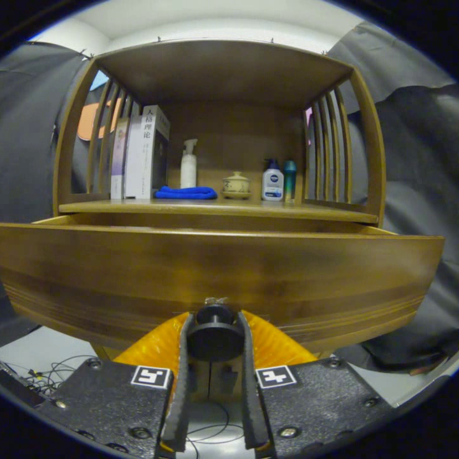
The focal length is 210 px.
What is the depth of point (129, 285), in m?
0.15
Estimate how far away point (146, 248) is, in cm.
14.4
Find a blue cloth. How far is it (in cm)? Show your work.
Pixel: (200, 192)
Edges: (156, 192), (216, 193)
Apparent size = √((216 − 156)² + (193 − 192)²) = 60 px
True size ≈ 14.1 cm
Distance = focal length × true size ÷ apparent size = 210 × 14.1 ÷ 60 = 49.4 cm
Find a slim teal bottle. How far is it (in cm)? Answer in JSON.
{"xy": [291, 169], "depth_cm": 56.1}
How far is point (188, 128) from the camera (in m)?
0.56
